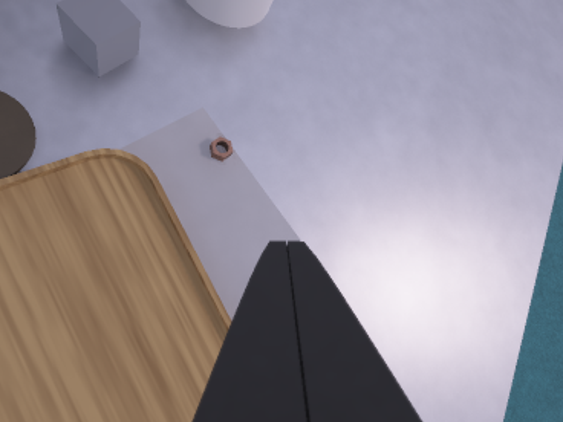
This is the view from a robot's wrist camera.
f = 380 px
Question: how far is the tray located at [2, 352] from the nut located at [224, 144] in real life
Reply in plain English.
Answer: Roughly 9.2 in in a straight line.

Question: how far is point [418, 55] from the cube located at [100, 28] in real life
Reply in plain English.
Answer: Roughly 15.9 in in a straight line.

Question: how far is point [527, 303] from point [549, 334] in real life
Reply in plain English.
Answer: Roughly 62.7 in in a straight line.

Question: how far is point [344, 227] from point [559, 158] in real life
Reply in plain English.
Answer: Roughly 16.0 in in a straight line.

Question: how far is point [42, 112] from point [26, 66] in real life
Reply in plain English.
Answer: Roughly 1.8 in in a straight line.

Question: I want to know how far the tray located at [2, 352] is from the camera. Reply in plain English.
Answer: Somewhere near 10.2 in.

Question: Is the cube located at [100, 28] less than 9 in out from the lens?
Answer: nope

